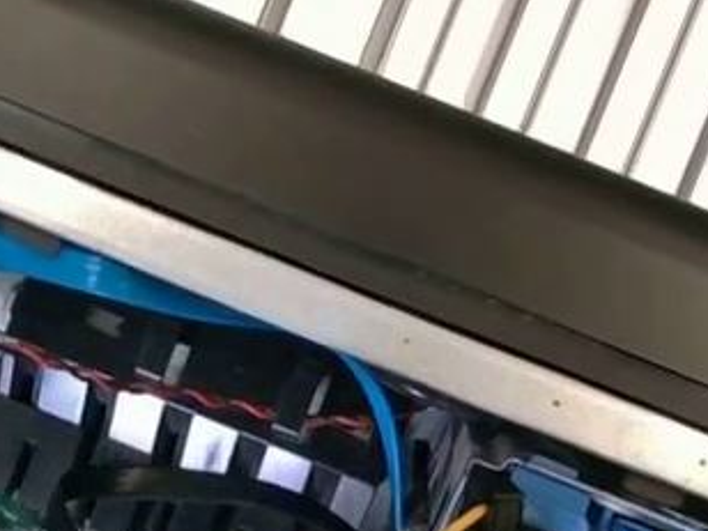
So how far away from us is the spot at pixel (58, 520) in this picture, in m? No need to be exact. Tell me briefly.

The spot at pixel (58, 520) sits 0.18 m from the camera.

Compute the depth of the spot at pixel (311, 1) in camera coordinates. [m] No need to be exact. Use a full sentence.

The spot at pixel (311, 1) appears at a camera distance of 0.35 m.

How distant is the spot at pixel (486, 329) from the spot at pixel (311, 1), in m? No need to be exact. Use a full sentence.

Between the spot at pixel (311, 1) and the spot at pixel (486, 329), the distance is 0.22 m.

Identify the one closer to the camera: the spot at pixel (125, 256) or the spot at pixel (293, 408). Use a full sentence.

Of the spot at pixel (125, 256) and the spot at pixel (293, 408), nearest the camera position is the spot at pixel (125, 256).

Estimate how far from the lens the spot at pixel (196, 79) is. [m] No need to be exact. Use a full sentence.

The z-distance from the camera to the spot at pixel (196, 79) is 0.17 m.

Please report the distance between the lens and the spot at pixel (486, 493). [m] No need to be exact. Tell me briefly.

The spot at pixel (486, 493) sits 0.17 m from the camera.

